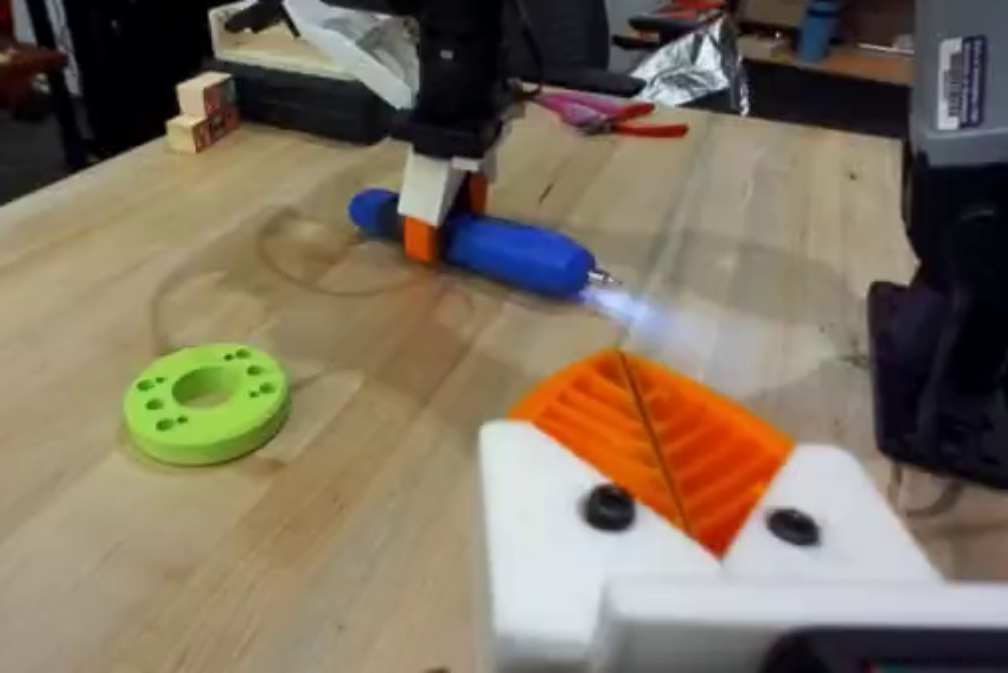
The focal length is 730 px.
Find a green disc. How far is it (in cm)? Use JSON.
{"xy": [204, 402], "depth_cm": 42.1}
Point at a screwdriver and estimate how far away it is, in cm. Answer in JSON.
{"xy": [519, 254], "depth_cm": 52.6}
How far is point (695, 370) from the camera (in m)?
0.468
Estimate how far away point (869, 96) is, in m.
1.834
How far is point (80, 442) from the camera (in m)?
0.398
